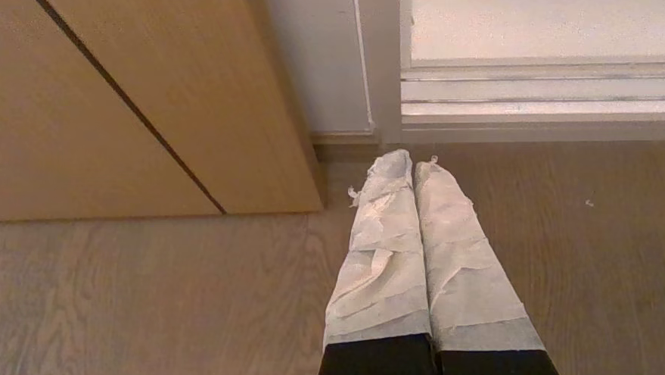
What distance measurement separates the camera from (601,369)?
633mm

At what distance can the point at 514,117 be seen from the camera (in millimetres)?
758

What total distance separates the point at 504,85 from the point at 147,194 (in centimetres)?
57.0

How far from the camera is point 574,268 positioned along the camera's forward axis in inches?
27.43

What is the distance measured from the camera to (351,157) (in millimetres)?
827

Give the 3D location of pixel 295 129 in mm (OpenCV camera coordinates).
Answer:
(-41, -66, 565)

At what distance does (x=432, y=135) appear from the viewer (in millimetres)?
804

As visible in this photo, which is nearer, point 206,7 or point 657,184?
point 206,7

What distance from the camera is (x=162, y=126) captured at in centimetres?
56.5

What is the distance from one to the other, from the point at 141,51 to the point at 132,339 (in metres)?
0.478

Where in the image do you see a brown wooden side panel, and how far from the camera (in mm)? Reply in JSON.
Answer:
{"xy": [66, 64], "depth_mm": 471}

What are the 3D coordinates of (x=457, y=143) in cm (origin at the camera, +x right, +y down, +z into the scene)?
(21.0, -7.4, 81.4)

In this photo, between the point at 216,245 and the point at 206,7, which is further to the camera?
the point at 216,245

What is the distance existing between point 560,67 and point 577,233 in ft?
0.873

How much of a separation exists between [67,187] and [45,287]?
20.3 cm

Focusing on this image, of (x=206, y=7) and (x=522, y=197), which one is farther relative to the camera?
(x=522, y=197)

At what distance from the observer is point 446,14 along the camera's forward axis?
822 mm

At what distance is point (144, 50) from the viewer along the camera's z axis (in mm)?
450
